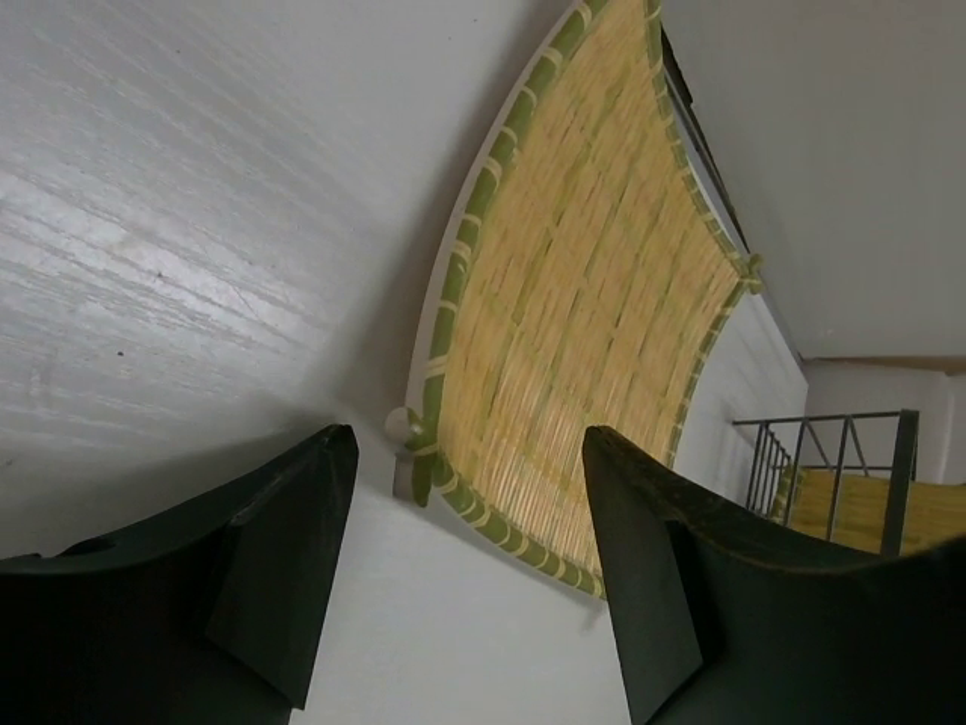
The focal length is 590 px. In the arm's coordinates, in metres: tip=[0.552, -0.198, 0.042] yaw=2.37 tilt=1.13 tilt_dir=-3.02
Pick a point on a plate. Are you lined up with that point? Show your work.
Plate: at (589, 302)
Spot straight below the gripper: (442, 432)
Error right in the picture ≈ 0.104 m
Error up in the picture ≈ 0.034 m
Picture right, in the arm's axes = (cos(yaw), sin(yaw)) = (cos(2.37), sin(2.37)) = (-0.717, 0.697)
Picture up, in the arm's axes = (-sin(yaw), cos(yaw)) = (-0.697, -0.717)
Move = error right × picture right + error up × picture up = 0.104 × (-0.717, 0.697) + 0.034 × (-0.697, -0.717) = (-0.098, 0.048) m
Target = tip + move = (0.552, -0.198) + (-0.098, 0.048) = (0.454, -0.150) m
Distance to move = √((-0.098)² + 0.048²) = 0.109 m
Lined up (within 0.02 m)? 0.109 ≥ 0.02, so no
